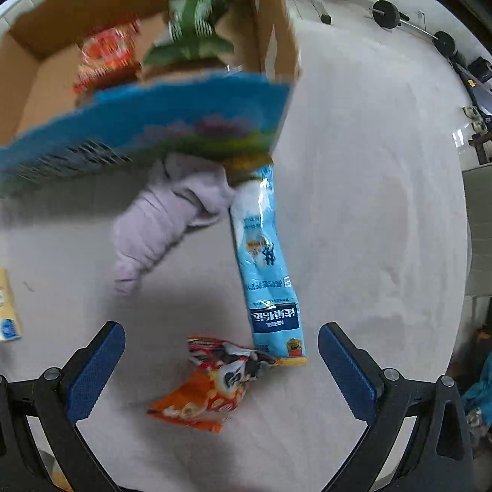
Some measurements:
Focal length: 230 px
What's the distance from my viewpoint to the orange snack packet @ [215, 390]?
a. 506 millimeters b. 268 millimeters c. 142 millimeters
c
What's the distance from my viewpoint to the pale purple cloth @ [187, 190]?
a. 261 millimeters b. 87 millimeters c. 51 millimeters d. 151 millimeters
d
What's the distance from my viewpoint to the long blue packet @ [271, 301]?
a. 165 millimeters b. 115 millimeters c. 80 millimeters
a
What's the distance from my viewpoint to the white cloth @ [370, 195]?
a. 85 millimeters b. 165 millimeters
b
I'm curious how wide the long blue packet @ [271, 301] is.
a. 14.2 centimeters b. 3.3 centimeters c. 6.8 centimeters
b
